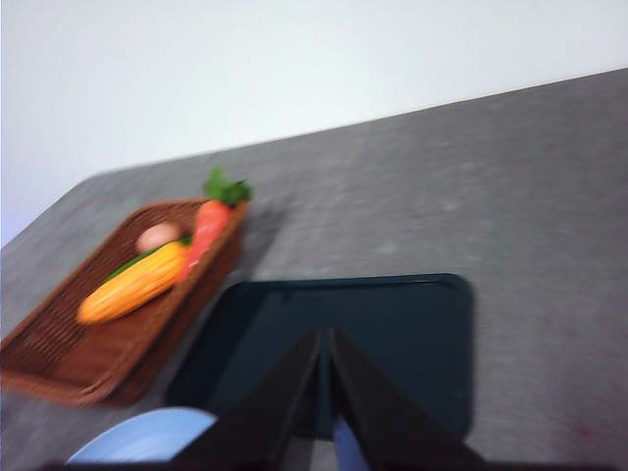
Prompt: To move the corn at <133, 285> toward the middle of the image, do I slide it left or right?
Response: Right

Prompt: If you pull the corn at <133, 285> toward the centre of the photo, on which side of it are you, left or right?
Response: Right

